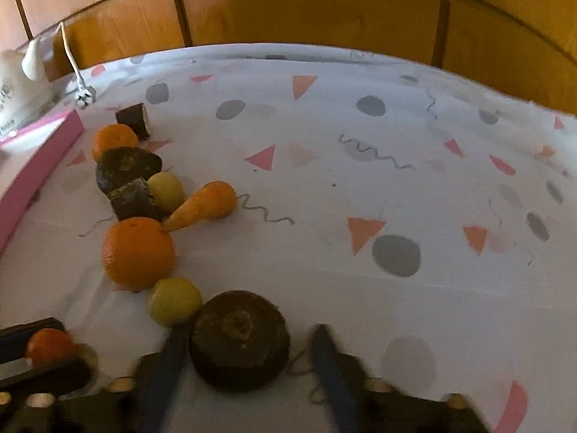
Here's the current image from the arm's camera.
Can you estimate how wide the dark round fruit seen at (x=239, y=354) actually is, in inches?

1.6in.

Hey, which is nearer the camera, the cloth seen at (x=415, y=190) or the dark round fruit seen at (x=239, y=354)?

The dark round fruit.

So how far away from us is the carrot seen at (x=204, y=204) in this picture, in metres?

0.155m.

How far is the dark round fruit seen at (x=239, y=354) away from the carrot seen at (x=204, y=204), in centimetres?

8.6cm.

